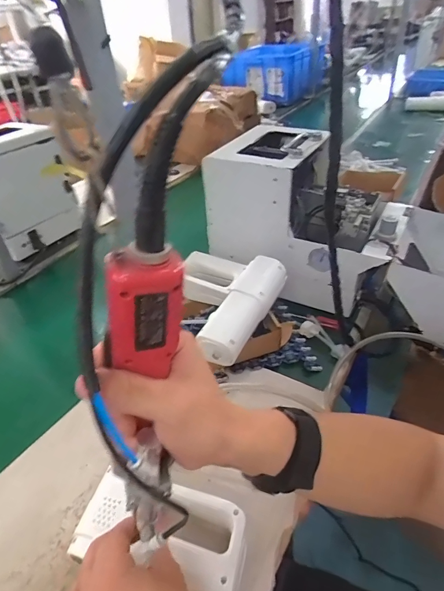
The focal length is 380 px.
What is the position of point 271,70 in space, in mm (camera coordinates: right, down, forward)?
(281, -1285, 2181)

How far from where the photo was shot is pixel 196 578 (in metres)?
0.379

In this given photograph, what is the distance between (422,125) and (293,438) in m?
2.324

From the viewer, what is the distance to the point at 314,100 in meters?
2.347

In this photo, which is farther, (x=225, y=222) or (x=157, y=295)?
(x=225, y=222)

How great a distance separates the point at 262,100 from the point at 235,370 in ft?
6.536

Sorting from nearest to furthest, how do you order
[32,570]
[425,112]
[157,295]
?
[157,295] < [32,570] < [425,112]

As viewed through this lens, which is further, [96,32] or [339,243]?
[339,243]

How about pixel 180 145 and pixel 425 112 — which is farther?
pixel 425 112

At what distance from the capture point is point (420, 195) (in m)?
1.271

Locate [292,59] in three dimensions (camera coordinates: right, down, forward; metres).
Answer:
(0.435, -1.452, 2.355)

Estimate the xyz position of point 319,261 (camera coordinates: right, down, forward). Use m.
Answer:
(0.177, -0.061, 0.691)

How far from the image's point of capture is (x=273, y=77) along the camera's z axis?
2.195m

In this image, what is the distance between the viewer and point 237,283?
2.051 ft

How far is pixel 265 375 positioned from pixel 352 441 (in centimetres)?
29.0

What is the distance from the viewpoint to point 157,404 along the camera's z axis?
0.714 ft

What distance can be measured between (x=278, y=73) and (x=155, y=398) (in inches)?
93.26

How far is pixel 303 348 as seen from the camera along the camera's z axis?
66.9cm

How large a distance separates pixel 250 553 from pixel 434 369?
50.8cm

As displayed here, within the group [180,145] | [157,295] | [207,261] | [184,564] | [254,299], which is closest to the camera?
[157,295]

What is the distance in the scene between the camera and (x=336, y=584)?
1.987 ft

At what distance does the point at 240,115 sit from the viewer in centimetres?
163.2

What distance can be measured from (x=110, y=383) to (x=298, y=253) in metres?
0.548
